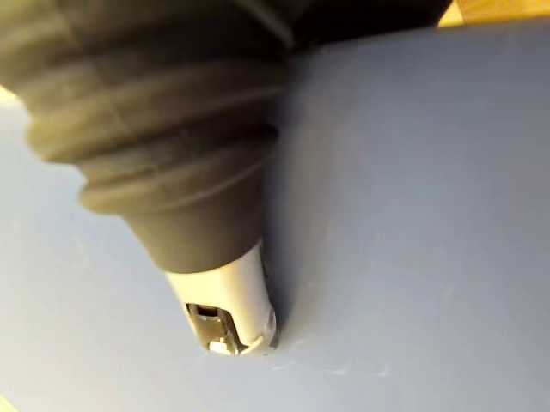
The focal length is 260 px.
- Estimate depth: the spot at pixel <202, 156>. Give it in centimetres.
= 5.8
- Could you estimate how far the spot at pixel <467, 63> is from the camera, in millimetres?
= 69
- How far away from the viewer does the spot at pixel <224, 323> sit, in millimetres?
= 81
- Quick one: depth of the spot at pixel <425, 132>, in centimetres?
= 7.4
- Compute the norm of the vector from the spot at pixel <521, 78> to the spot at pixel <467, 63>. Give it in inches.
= 0.6
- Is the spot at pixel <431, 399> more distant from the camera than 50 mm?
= yes
